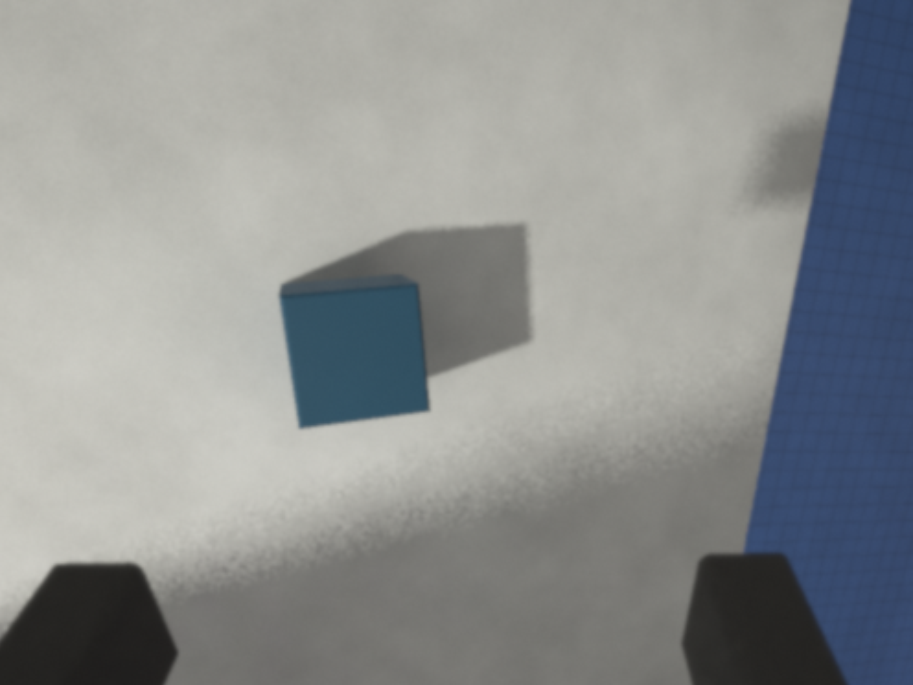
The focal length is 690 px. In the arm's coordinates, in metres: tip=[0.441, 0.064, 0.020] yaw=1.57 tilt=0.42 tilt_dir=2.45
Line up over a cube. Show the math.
Cube: at (354, 348)
Where the gripper would land: (356, 397)
Error right in the image ≈ 0.000 m
Error up in the image ≈ 0.013 m
Image right, in the arm's axes = (cos(yaw), sin(yaw)) = (cos(1.57), sin(1.57)) = (0.001, 1.000)
Image up, in the arm's axes = (-sin(yaw), cos(yaw)) = (-1.000, 0.001)
Move = error right × image right + error up × image up = 0.000 × (0.001, 1.000) + 0.013 × (-1.000, 0.001) = (-0.013, 0.000) m
New position = tip + move = (0.441, 0.064) + (-0.013, 0.000) = (0.428, 0.064) m
Distance to move = √((-0.013)² + 0.000²) = 0.013 m
Lined up before the move (within 0.02 m)? 0.013 < 0.02, so yes
